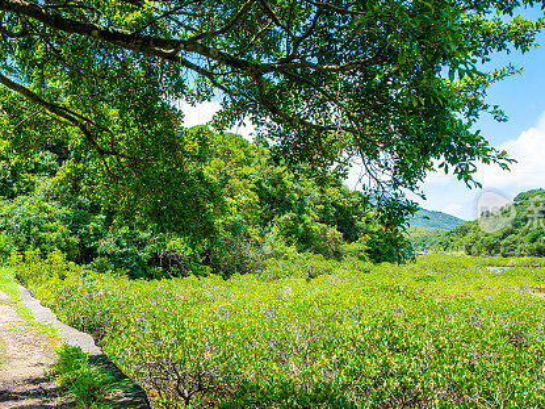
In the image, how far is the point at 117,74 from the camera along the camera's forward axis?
20.4ft

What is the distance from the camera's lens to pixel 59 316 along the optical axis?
9946mm

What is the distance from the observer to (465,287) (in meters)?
20.3

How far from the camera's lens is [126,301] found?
8310 mm

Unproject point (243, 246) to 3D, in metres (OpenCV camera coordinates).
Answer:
(-1.31, 1.83, 22.42)

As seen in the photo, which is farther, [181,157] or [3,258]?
[3,258]

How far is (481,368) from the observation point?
4.76 meters

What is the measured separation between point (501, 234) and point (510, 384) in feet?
256

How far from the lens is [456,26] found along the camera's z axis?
3949mm

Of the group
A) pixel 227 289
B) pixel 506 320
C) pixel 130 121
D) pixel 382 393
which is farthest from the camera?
pixel 227 289

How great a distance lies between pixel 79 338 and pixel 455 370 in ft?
17.5

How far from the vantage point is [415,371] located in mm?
4226

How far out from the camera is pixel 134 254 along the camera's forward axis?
17.5 m

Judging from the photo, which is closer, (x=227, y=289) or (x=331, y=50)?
(x=331, y=50)

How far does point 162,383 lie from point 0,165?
2319 cm

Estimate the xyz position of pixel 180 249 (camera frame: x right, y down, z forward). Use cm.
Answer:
(-317, 152, 1738)

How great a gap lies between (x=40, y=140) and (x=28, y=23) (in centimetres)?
206

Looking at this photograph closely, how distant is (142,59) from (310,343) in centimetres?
398

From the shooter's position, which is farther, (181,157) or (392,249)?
(181,157)

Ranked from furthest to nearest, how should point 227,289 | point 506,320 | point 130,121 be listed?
1. point 227,289
2. point 506,320
3. point 130,121

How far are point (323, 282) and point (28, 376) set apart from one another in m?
13.6

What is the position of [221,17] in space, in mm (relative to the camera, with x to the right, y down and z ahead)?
(-588, -2092, 5778)

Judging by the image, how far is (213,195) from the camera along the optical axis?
6.76 meters
